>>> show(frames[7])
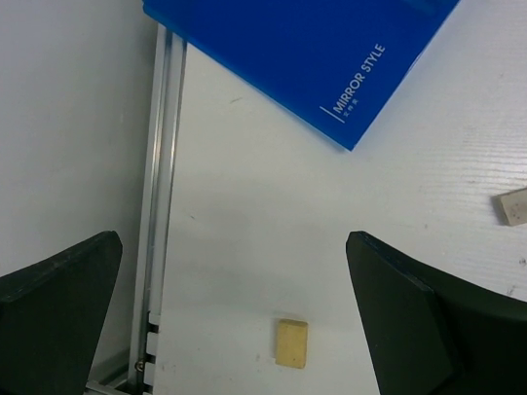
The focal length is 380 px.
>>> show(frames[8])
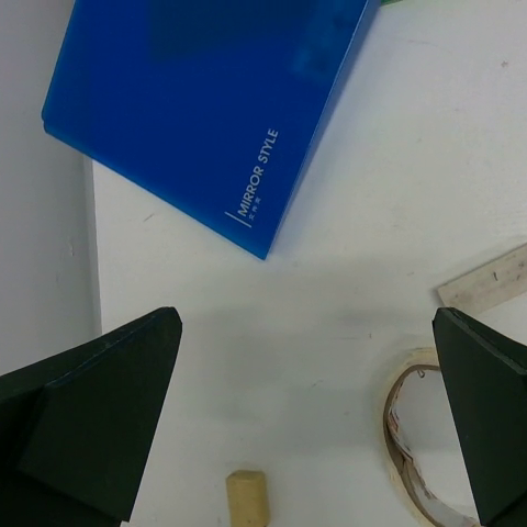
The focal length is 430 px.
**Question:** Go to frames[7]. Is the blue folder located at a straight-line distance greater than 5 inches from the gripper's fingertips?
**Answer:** yes

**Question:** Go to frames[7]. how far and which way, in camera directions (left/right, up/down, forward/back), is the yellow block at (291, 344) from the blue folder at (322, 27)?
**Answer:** left 0.9 inches; down 9.2 inches; forward 0.3 inches

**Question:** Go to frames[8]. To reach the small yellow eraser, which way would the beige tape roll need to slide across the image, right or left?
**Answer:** left

